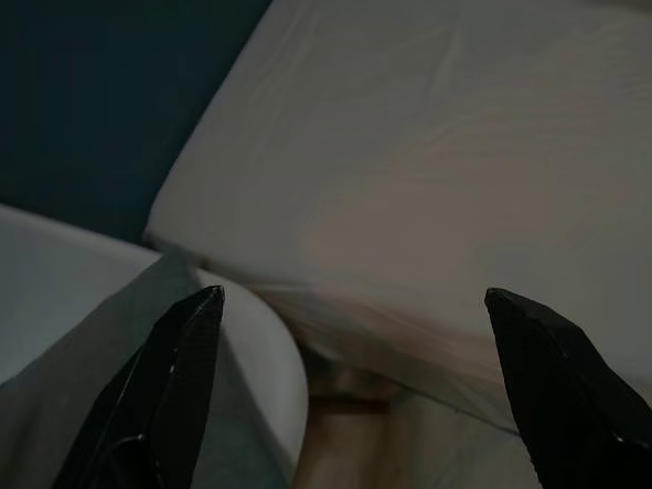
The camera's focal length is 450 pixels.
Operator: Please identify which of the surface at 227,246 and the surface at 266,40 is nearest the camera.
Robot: The surface at 227,246
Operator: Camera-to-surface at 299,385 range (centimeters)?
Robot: 44.2 cm
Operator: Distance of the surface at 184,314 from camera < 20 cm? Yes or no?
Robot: Yes
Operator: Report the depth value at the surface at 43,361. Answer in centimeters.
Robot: 40.4 cm
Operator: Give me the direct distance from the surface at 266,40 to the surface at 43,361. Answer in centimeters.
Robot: 52.4 cm
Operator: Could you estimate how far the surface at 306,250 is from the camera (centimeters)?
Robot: 43.6 cm
